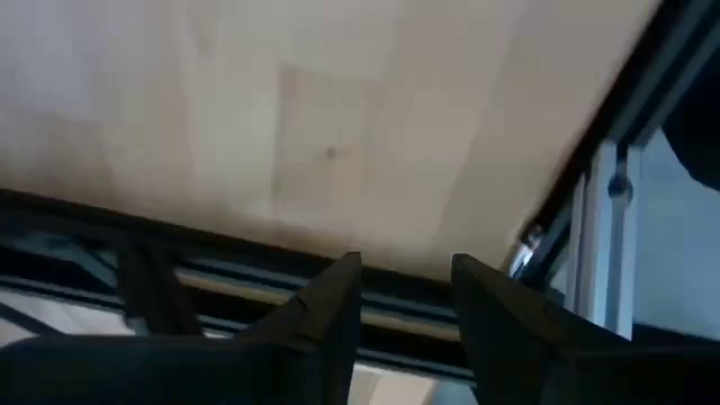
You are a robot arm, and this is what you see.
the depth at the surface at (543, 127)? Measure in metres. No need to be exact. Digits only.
0.18
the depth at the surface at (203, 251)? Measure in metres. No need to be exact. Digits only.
0.22
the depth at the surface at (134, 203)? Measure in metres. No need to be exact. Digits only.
0.22
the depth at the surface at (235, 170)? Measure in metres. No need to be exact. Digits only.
0.20
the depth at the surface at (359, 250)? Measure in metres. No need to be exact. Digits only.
0.23
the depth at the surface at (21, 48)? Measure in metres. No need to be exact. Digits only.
0.17
